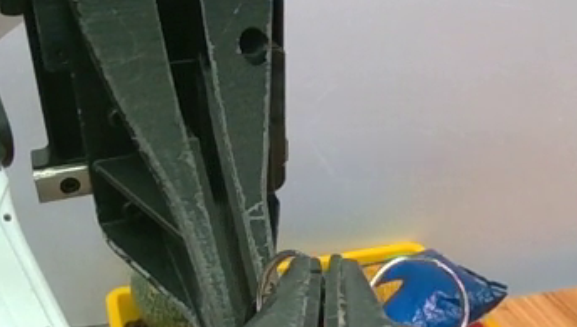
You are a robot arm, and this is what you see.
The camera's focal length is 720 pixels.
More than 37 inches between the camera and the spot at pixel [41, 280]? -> No
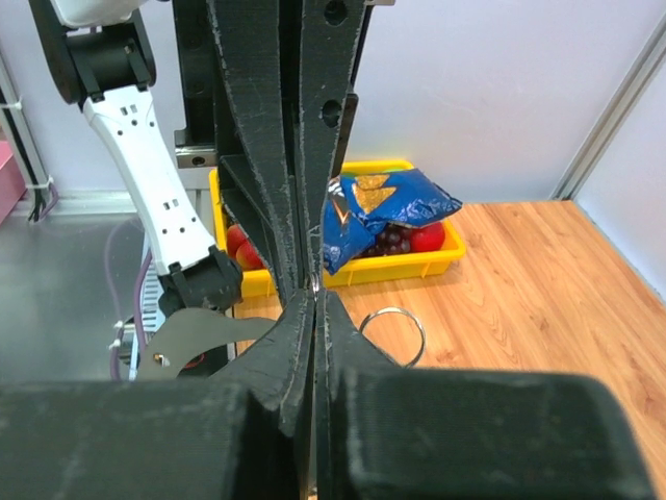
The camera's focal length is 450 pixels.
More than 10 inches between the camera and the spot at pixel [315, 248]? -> No
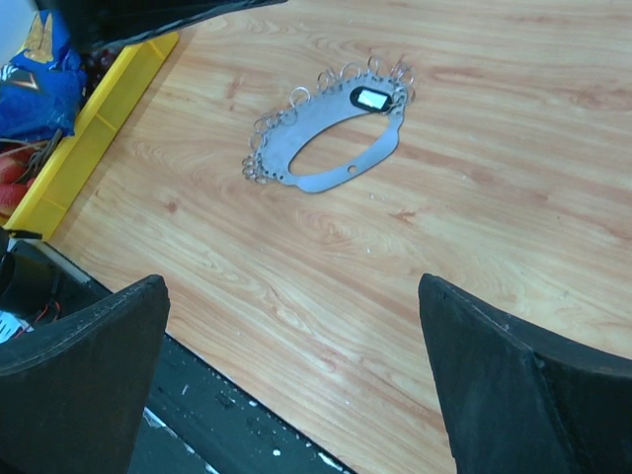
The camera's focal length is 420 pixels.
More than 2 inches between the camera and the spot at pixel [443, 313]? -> Yes
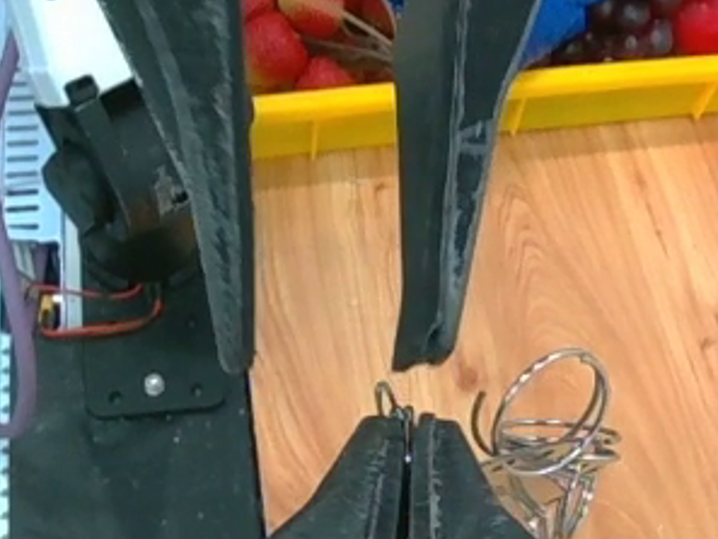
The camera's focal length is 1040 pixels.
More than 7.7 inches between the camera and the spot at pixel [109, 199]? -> Yes
